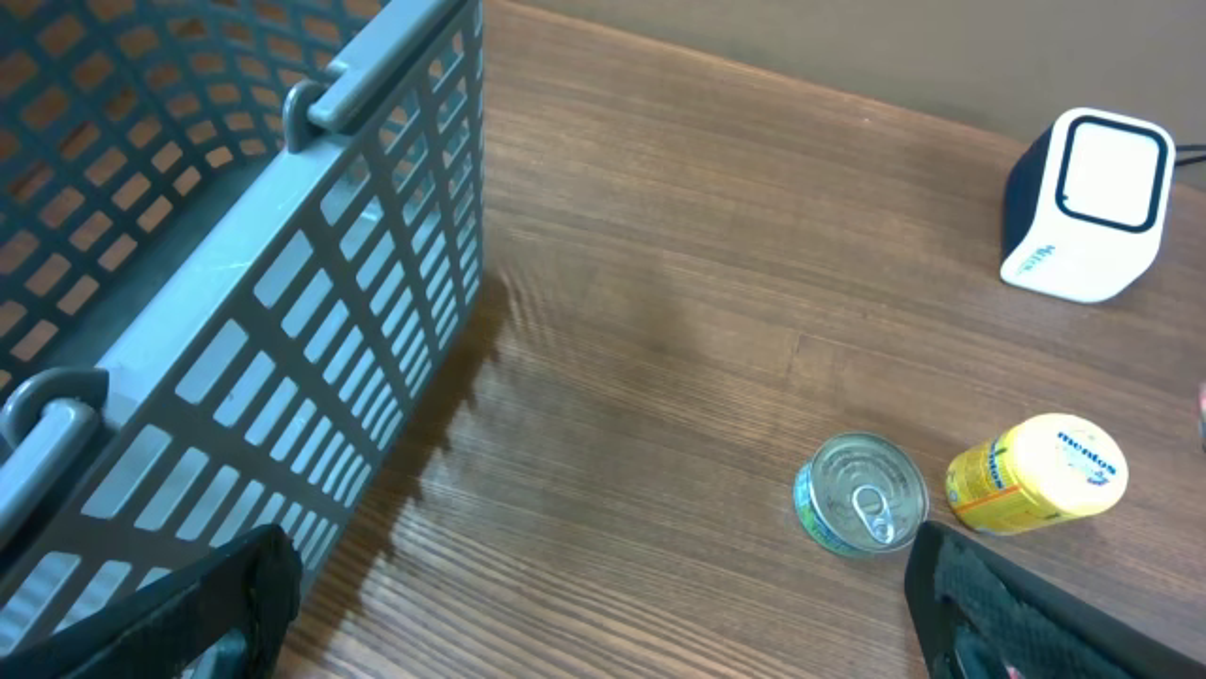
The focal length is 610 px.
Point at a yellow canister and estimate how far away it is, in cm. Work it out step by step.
Location: (1041, 478)
Edge pixels: (1023, 423), (1047, 524)
Size in the image = √((1047 − 1023)² + (524 − 423)²) = 104 px
Physical size ≈ 5.9 cm
Distance from the camera = focal length × physical size ÷ size in the image = 610 × 5.9 ÷ 104 = 34.6 cm
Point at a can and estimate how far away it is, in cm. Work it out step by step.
Location: (860, 493)
Edge pixels: (818, 542), (905, 455)
Size in the image = √((905 − 818)² + (542 − 455)²) = 123 px
Physical size ≈ 7.9 cm
Distance from the camera = focal length × physical size ÷ size in the image = 610 × 7.9 ÷ 123 = 39.2 cm
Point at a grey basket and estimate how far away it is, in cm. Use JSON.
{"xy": [240, 280], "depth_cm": 15.3}
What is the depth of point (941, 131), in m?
0.57
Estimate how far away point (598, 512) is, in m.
0.40
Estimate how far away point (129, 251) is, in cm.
41.8
